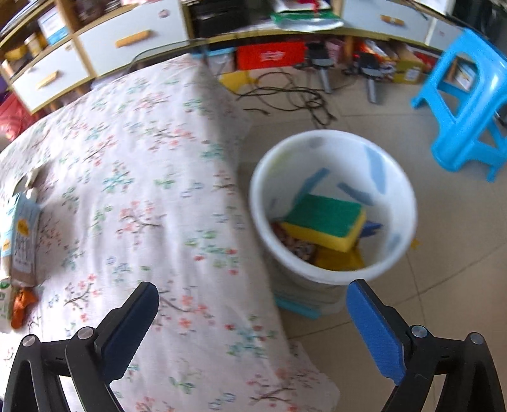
Give the 3D coordinates of the sponge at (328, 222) relative to the camera origin, in cm, with the axis convention x right, y down, z forward. Answer: 8.9, 1.3, 25.0
